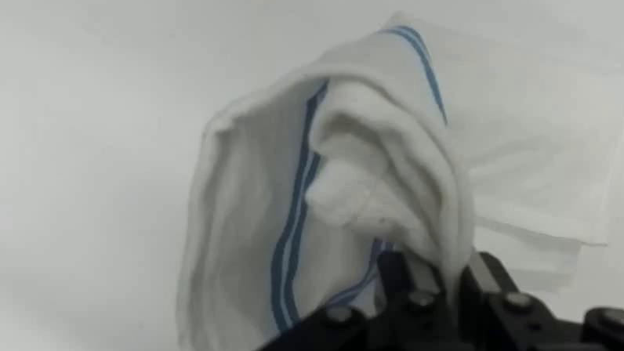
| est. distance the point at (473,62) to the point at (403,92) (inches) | 8.0 |
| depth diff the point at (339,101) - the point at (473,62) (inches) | -7.3 |
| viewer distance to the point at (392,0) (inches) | 13.1 |
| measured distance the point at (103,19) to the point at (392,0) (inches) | 6.2 |
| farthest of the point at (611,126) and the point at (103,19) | point at (611,126) |
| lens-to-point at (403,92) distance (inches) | 6.1 |
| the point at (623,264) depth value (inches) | 15.4 |
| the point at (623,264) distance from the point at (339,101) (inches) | 12.7 |
